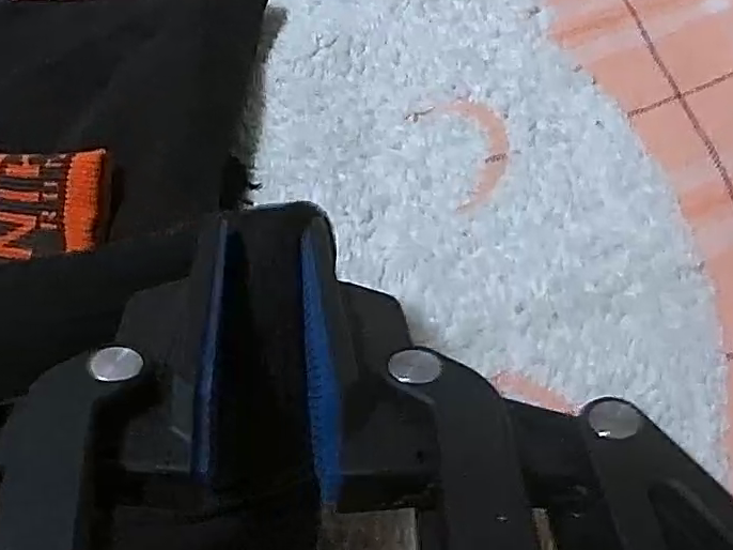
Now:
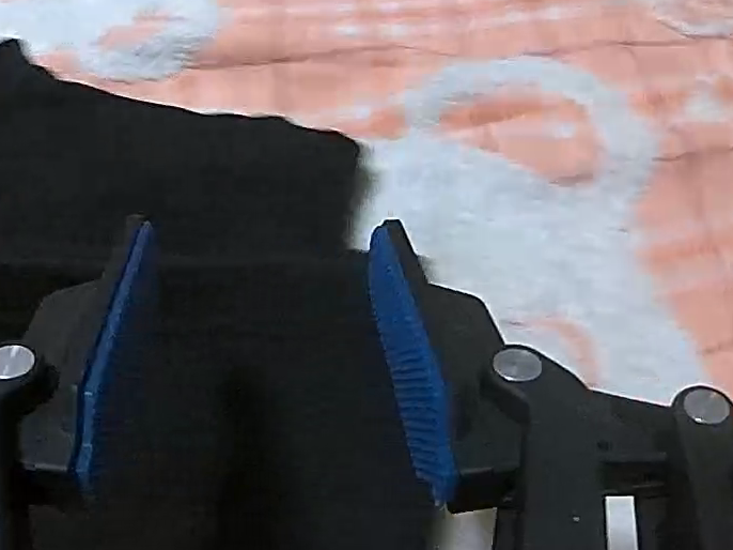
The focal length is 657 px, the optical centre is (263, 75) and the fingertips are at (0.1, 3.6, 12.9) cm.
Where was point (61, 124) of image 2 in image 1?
[15, 33]
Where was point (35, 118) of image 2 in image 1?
out of view
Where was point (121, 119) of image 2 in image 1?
[63, 16]
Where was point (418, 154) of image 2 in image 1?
out of view
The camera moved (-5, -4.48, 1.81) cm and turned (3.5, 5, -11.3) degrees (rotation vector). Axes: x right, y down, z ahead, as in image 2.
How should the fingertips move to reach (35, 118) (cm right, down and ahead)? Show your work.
Match in image 1: out of view, so can't triangulate
Depth by eye ≈ 24.6 cm
Right of the camera ≈ -8.9 cm
Down from the camera ≈ 1.7 cm
From the fingertips = (right, down, depth) − fingertips = (-8.9, 1.7, 24.6) − (0.1, 3.6, 12.9) = (-9.0, -1.9, 11.7) cm
If I closed now, would that point be between the fingertips? no
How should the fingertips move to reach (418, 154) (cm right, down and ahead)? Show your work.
Match in image 1: out of view, so can't triangulate
Depth by eye ≈ 23.0 cm
Right of the camera = (x − centre x) × depth / focal length = (418 − 263) × 23.0 / 657 = 5.4 cm
Down from the camera = (y − centre y) × depth / focal length = (154 − 75) × 23.0 / 657 = 2.8 cm
From the fingertips = (right, down, depth) − fingertips = (5.4, 2.8, 23.0) − (0.1, 3.6, 12.9) = (5.3, -0.8, 10.1) cm
If I closed now, would that point be between the fingertips? no
